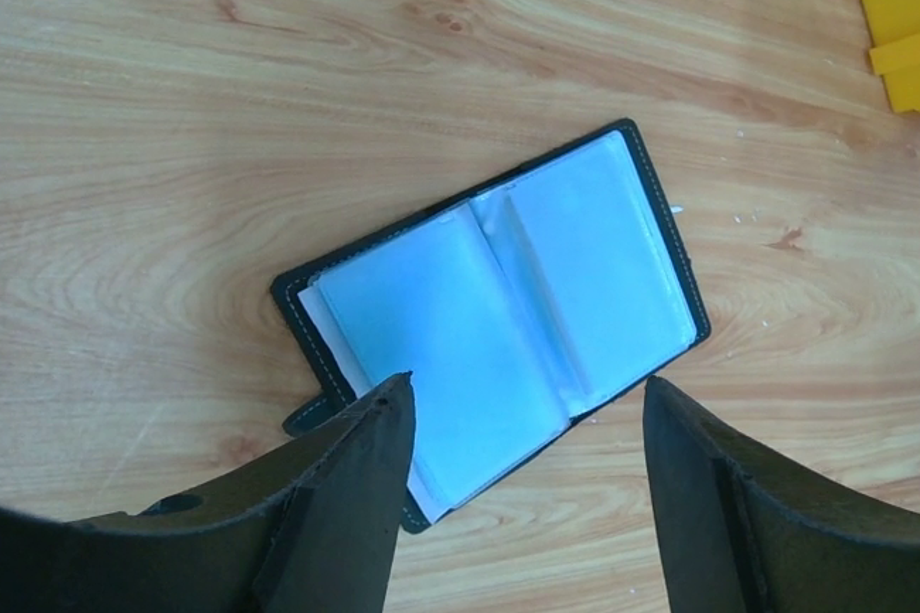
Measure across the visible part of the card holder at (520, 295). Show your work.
True size ~ 10.0 cm
Edge pixels: (446, 200), (555, 438)
Size in pixels = sqrt((555 - 446)**2 + (438 - 200)**2) = 262 px
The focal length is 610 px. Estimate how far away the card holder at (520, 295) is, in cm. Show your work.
Distance = focal length * true size / size in pixels = 610 * 10.0 / 262 = 23.3 cm
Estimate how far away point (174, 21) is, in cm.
18.3
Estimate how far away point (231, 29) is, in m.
0.190
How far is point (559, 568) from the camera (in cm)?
25.7
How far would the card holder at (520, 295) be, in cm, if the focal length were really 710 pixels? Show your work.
Distance = focal length * true size / size in pixels = 710 * 10.0 / 262 = 27.1 cm
